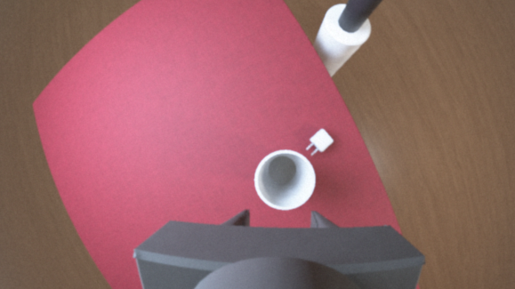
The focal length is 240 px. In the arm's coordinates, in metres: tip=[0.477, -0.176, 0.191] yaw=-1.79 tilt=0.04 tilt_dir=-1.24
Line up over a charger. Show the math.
Charger: pixel (320, 140)
Going straight down, the gripper lands at: (276, 167)
Gap right in the image ≈ 0.073 m
Gap up in the image ≈ 0.048 m
Image right, in the arm's axes = (cos(yaw), sin(yaw)) = (cos(-1.79), sin(-1.79)) = (-0.217, -0.976)
Image up, in the arm's axes = (-sin(yaw), cos(yaw)) = (0.976, -0.217)
Move = gap right × image right + gap up × image up = 0.073 × (-0.217, -0.976) + 0.048 × (0.976, -0.217) = (0.031, -0.082) m
Target = tip + move = (0.477, -0.176) + (0.031, -0.082) = (0.508, -0.258) m
Distance to move = √(0.031² + (-0.082)²) = 0.088 m
Lined up before the move (within 0.02 m)? 0.088 ≥ 0.02, so no
